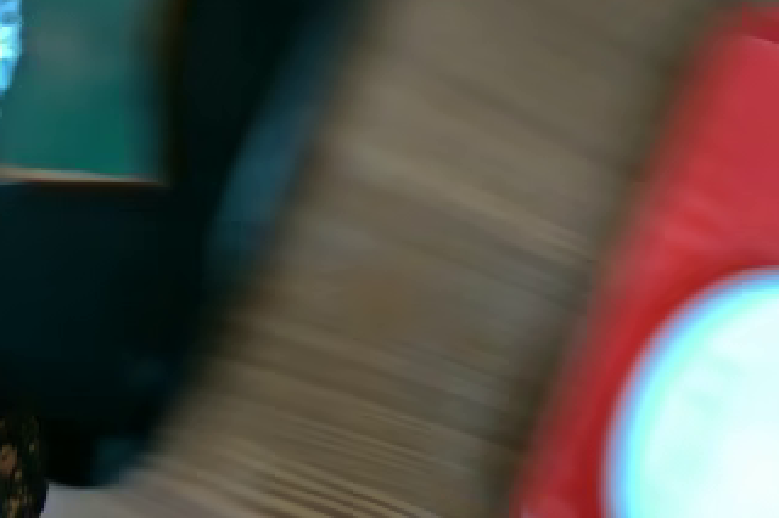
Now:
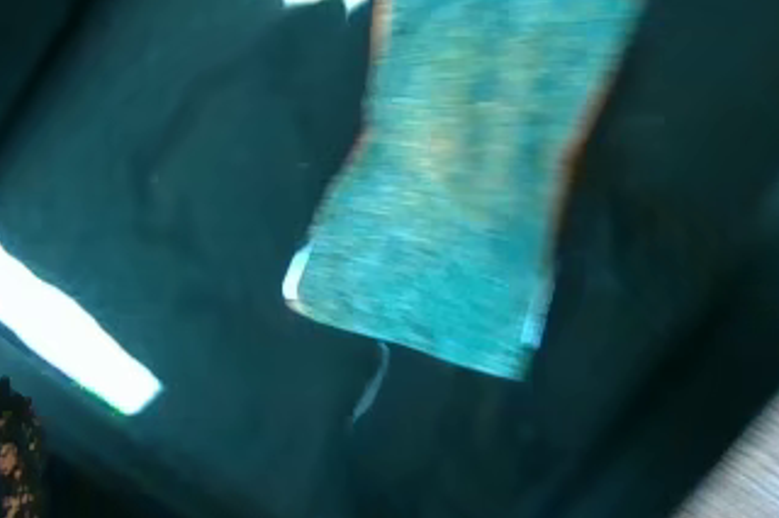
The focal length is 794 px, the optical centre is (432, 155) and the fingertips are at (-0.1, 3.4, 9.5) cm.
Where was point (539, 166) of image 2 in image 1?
[146, 47]
